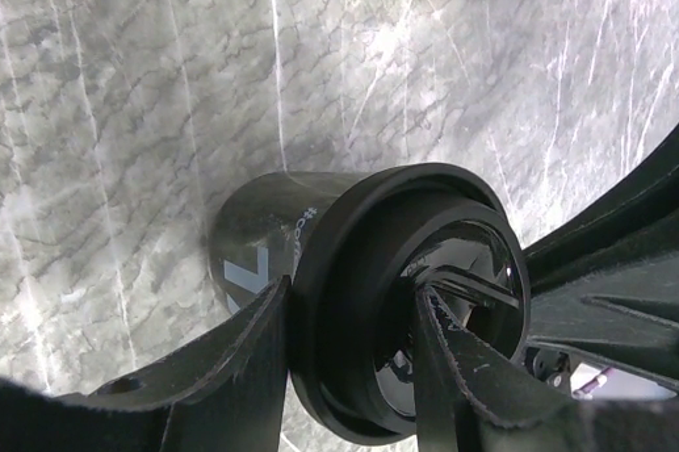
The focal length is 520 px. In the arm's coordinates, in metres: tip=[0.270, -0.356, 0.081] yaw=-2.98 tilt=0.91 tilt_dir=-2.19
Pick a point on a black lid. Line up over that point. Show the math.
Black lid: pixel (350, 245)
Going straight down, the gripper lands at: (352, 295)
Error right in the image ≈ -0.006 m
Error up in the image ≈ 0.018 m
Image right, in the arm's axes = (cos(yaw), sin(yaw)) = (cos(-2.98), sin(-2.98)) = (-0.987, -0.161)
Image up, in the arm's axes = (-sin(yaw), cos(yaw)) = (0.161, -0.987)
Move = error right × image right + error up × image up = -0.006 × (-0.987, -0.161) + 0.018 × (0.161, -0.987) = (0.009, -0.017) m
Goal = tip + move = (0.270, -0.356) + (0.009, -0.017) = (0.279, -0.373) m
Distance to move = √(0.009² + (-0.017)²) = 0.019 m
Lined up before moving (within 0.02 m)? 0.019 < 0.02, so yes
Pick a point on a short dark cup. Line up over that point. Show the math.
Short dark cup: pixel (254, 234)
Going straight down, the gripper lands at: (352, 295)
Error right in the image ≈ -0.004 m
Error up in the image ≈ 0.008 m
Image right, in the arm's axes = (cos(yaw), sin(yaw)) = (cos(-2.98), sin(-2.98)) = (-0.987, -0.161)
Image up, in the arm's axes = (-sin(yaw), cos(yaw)) = (0.161, -0.987)
Move = error right × image right + error up × image up = -0.004 × (-0.987, -0.161) + 0.008 × (0.161, -0.987) = (0.005, -0.007) m
Goal = tip + move = (0.270, -0.356) + (0.005, -0.007) = (0.275, -0.363) m
Distance to move = √(0.005² + (-0.007)²) = 0.009 m
Lined up before moving (within 0.02 m)? 0.009 < 0.02, so yes
